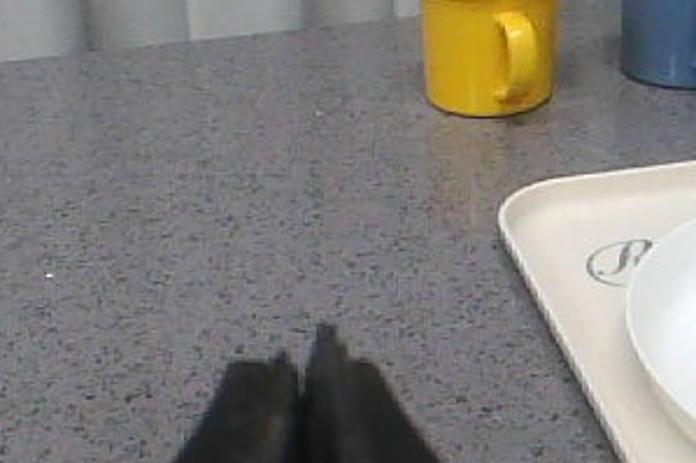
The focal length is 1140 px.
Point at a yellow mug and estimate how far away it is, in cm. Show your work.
Position in the image: (487, 1)
Endpoints: (422, 33), (555, 33)
Apparent span = 555 - 422 = 133 px
True span ≈ 6.6 cm
Depth = focal length * true span / apparent span = 1140 * 6.6 / 133 = 56.6 cm
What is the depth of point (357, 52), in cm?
69.0
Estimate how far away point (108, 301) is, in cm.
45.5
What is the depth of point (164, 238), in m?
0.499
